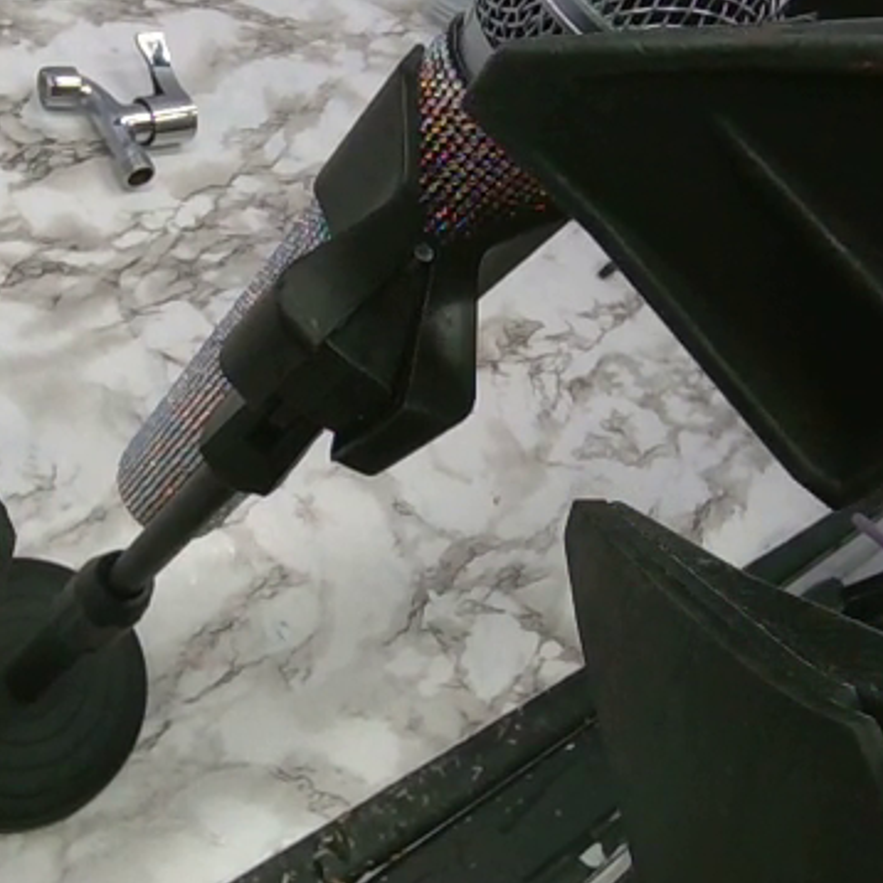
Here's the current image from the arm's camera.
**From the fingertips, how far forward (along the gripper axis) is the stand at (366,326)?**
2.7 centimetres

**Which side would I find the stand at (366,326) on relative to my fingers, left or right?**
Right

